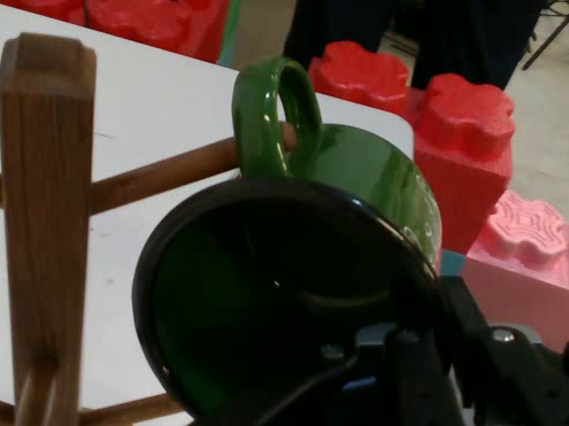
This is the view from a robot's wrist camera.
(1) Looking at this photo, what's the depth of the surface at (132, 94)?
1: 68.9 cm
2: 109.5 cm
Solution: 1
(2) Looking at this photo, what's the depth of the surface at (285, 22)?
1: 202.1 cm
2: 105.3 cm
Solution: 1
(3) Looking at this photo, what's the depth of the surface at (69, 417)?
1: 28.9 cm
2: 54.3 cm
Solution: 1
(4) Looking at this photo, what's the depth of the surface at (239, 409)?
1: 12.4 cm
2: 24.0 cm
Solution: 1
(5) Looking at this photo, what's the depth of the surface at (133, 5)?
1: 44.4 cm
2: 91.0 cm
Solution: 2
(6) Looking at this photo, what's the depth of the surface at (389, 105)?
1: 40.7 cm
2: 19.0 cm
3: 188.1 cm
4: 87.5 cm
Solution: 4
